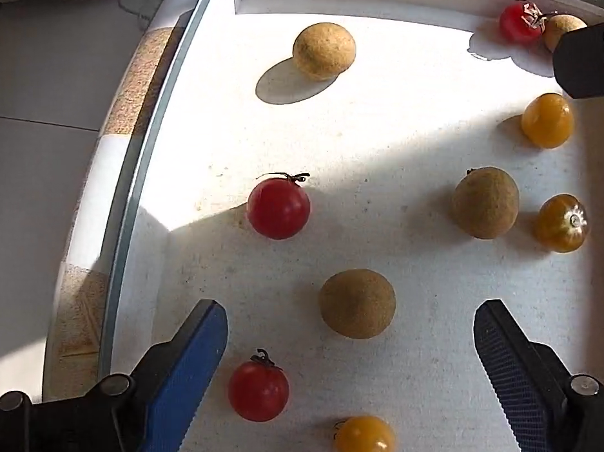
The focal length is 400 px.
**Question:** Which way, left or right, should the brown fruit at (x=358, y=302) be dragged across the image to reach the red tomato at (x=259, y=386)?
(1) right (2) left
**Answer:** 2

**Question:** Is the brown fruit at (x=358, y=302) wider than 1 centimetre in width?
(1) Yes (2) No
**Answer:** 1

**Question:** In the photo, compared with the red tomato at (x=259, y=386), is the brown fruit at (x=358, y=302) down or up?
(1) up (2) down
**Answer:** 1

